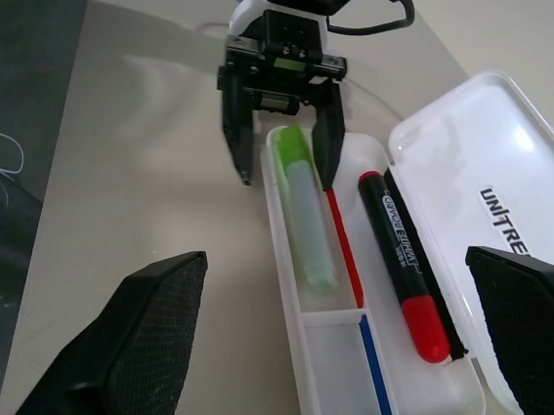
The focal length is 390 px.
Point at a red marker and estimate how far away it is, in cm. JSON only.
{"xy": [420, 311], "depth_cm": 21.9}
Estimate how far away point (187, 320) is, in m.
0.09
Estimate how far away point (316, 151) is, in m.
0.26
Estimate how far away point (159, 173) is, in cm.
24.5
